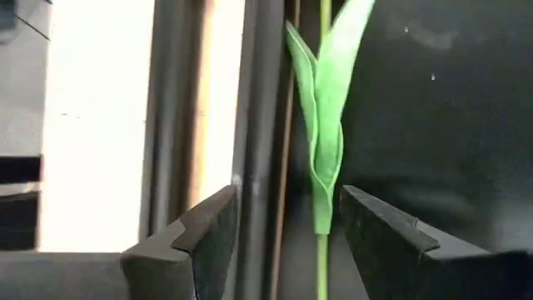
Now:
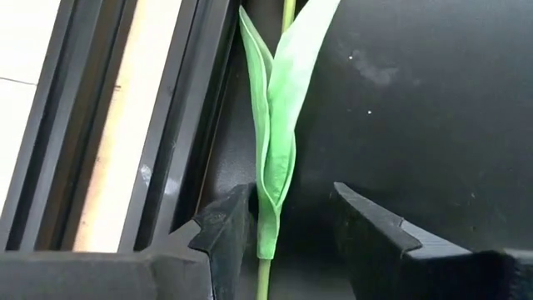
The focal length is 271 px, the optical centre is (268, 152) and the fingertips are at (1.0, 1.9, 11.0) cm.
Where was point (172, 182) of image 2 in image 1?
[259, 185]
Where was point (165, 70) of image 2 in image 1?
[239, 95]
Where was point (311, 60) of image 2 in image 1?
[350, 58]
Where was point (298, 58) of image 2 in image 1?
[338, 59]
